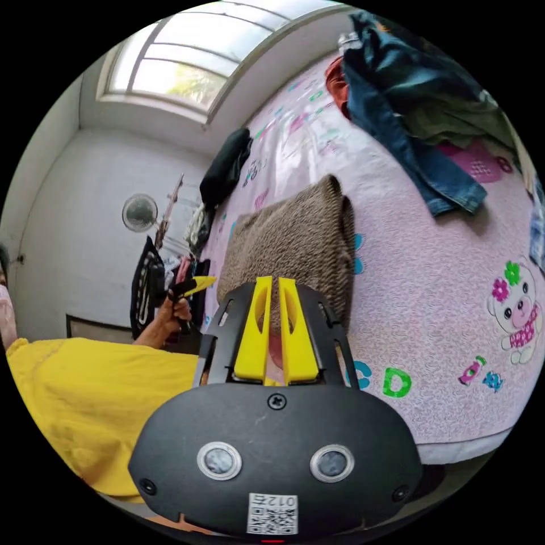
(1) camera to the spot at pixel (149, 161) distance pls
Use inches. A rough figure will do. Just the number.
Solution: 57
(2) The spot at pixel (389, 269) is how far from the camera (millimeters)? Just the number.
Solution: 206
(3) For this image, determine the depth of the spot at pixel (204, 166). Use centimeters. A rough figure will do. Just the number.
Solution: 194
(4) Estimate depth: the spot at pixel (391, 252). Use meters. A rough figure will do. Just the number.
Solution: 0.21
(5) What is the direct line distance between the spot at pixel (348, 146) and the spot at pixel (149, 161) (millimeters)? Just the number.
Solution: 2548
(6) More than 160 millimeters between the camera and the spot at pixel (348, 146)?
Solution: yes
